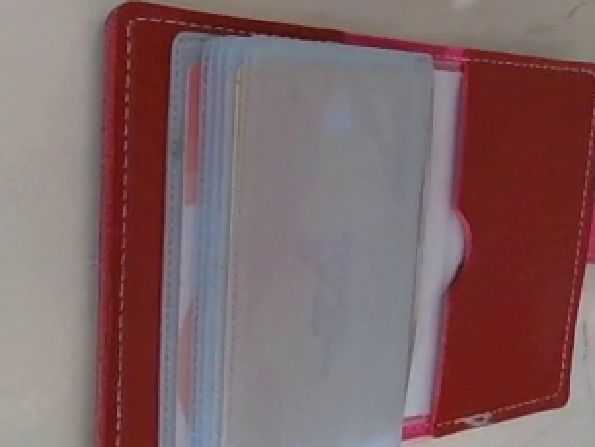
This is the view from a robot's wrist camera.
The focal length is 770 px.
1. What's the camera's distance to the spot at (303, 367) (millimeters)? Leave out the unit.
165
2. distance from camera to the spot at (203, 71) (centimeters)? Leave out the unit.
14.3
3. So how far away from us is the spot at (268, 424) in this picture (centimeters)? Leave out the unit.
16.1
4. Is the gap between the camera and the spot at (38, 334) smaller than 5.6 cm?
No
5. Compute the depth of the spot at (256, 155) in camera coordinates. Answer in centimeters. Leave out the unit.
14.9
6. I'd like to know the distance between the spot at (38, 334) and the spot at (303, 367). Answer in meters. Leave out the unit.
0.057
